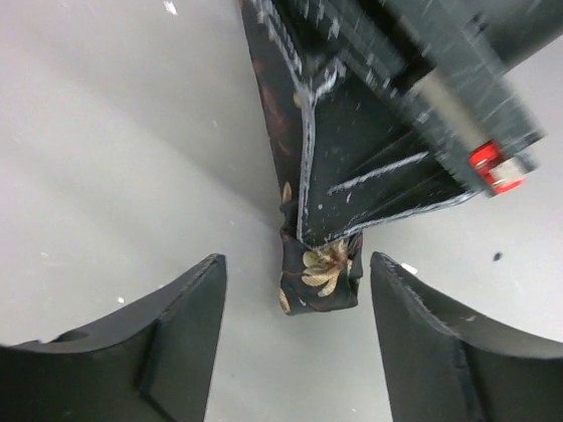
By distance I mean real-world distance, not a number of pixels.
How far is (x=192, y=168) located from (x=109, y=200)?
0.148 ft

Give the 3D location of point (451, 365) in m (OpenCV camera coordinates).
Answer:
(0.030, 0.027, 0.068)

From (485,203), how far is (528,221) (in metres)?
0.024

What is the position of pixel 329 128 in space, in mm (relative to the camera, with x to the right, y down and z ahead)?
(17, -30, 140)

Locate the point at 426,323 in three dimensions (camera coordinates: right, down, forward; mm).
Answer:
(31, 24, 82)

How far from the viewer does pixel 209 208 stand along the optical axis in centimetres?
19.9

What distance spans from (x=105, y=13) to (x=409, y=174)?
183 mm

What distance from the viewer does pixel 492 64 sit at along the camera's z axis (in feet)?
0.308

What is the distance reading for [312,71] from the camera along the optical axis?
0.379ft

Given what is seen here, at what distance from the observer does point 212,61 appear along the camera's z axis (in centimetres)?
20.8

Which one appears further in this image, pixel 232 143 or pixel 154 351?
pixel 232 143

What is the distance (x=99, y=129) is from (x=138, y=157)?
26 mm

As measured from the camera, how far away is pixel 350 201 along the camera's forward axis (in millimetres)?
161

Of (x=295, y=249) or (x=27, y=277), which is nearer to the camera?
(x=295, y=249)

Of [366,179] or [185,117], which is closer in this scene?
[366,179]

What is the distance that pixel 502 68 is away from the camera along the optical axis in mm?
103

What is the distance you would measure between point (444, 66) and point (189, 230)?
14.2 centimetres

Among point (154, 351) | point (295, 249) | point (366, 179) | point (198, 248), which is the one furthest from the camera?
point (198, 248)

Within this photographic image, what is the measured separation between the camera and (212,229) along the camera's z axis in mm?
198

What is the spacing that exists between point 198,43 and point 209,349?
160mm

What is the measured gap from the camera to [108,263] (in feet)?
0.648

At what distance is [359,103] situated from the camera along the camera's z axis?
0.132 m

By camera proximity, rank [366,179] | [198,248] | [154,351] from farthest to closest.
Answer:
[198,248]
[366,179]
[154,351]
